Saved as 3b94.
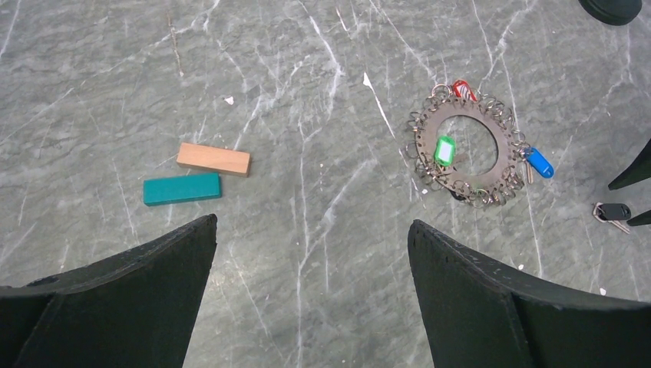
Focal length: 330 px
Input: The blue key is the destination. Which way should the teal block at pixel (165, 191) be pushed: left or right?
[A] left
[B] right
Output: B
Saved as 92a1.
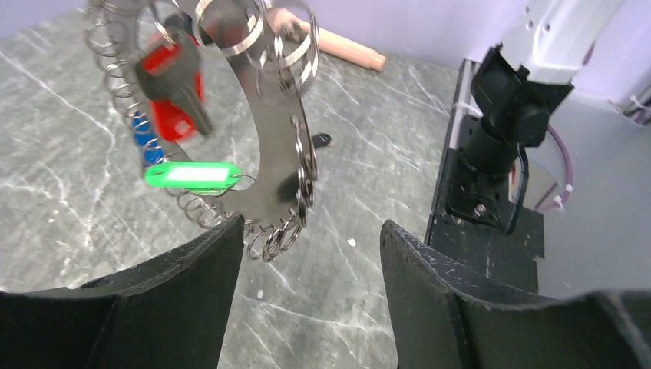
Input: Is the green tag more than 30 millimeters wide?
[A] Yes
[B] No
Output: B
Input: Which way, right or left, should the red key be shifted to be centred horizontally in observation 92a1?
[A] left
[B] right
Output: B
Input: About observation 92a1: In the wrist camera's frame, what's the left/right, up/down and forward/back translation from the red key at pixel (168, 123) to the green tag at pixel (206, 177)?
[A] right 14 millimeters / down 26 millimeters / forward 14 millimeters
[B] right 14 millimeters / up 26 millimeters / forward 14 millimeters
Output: A
